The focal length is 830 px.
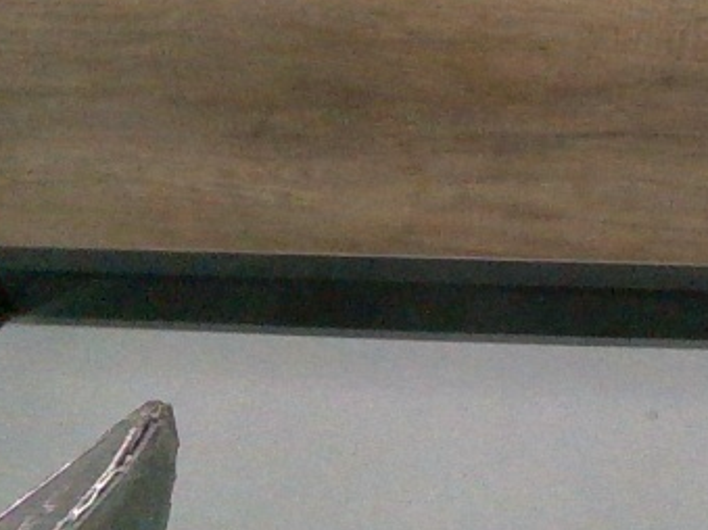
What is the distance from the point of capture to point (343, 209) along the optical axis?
85.5cm

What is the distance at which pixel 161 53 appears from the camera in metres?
0.794

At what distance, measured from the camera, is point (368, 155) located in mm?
818

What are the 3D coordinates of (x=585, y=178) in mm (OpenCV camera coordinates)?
(227, -85, 793)

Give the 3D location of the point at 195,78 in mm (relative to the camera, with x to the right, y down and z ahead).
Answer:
(-148, -177, 804)

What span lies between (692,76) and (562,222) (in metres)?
0.189

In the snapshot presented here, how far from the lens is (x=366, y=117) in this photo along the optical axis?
796 mm

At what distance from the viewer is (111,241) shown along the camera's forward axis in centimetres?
92.7

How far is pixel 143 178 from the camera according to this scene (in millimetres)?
874

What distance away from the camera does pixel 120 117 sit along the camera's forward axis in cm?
84.1

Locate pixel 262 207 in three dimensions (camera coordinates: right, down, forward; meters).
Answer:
(-0.093, -0.059, 0.871)

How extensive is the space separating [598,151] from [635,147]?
0.117ft

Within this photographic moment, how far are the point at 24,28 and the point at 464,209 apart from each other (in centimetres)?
45.1

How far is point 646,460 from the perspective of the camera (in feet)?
2.524

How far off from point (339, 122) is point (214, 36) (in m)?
0.138

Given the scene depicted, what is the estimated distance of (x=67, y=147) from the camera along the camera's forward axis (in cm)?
86.9

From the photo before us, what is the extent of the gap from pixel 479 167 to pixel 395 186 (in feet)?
0.282

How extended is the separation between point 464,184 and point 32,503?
29.75 inches
